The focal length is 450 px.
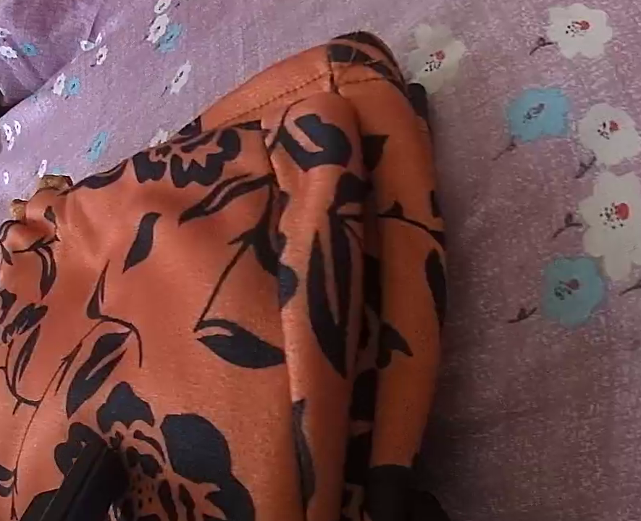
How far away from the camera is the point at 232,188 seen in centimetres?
11.5

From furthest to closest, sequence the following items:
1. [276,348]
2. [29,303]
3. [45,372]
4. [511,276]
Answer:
[29,303] > [45,372] > [511,276] > [276,348]

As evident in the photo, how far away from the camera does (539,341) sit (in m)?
0.097

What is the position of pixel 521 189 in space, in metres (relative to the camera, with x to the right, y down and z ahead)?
(0.054, -0.020, 0.110)

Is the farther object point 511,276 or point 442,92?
point 442,92

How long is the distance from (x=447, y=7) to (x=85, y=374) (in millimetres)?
174

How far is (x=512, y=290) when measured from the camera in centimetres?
10.5

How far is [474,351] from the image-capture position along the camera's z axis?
0.348ft

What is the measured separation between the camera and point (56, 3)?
1.127ft

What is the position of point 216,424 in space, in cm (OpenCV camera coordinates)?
(-2.0, 3.3, 8.3)

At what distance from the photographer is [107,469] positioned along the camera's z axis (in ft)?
0.288

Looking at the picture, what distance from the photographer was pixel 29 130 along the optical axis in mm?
396

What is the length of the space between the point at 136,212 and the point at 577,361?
13.3 cm

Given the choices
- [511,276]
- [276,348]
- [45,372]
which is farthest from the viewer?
[45,372]

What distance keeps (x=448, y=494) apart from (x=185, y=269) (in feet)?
0.285

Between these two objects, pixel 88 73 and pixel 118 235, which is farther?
pixel 88 73

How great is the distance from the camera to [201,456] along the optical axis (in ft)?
0.266

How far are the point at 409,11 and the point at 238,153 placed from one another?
9.4 cm

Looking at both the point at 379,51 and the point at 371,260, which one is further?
the point at 379,51

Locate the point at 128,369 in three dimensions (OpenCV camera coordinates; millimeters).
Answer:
(-48, 27, 103)

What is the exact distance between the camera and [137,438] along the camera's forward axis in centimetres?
9.2

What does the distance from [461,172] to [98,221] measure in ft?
0.412

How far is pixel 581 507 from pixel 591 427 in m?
0.018
